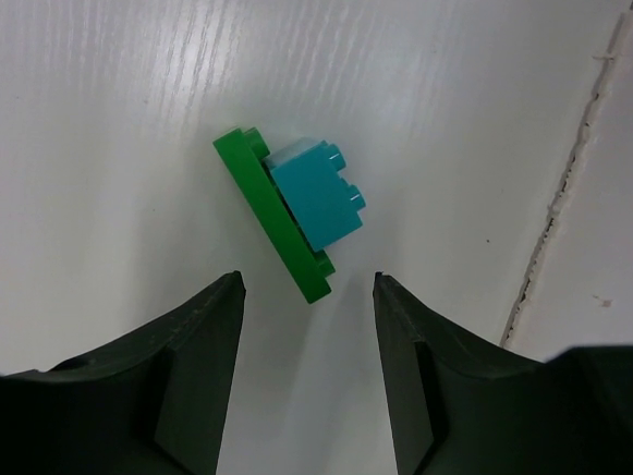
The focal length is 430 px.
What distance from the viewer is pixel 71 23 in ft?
0.46

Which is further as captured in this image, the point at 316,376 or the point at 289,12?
the point at 316,376

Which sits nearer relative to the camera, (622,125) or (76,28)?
(76,28)

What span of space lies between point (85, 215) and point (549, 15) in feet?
0.64

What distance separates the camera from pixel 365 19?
0.15 metres

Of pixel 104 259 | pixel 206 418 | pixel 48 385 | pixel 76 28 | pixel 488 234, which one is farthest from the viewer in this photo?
pixel 488 234

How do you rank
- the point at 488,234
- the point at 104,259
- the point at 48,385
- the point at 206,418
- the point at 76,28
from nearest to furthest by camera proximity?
the point at 48,385, the point at 206,418, the point at 76,28, the point at 104,259, the point at 488,234

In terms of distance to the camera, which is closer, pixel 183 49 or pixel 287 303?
pixel 183 49

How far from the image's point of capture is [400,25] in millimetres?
156

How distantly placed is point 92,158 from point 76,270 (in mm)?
43

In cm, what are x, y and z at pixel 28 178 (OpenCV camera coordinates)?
(-10.1, -2.1, 15.0)

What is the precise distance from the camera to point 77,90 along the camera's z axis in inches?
5.70

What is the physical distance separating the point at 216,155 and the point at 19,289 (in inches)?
3.50

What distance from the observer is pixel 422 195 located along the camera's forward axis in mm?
177

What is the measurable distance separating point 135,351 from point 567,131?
7.30 inches

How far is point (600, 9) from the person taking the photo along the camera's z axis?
0.17 m

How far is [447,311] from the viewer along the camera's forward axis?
0.20 metres

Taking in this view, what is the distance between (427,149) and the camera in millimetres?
171

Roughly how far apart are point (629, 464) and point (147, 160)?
0.16 meters

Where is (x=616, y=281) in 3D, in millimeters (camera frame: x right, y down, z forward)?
(145, 21, 202)

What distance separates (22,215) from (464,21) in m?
0.18

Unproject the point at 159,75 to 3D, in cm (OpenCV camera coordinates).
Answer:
(-5.4, -5.6, 14.7)

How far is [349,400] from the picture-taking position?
200 mm
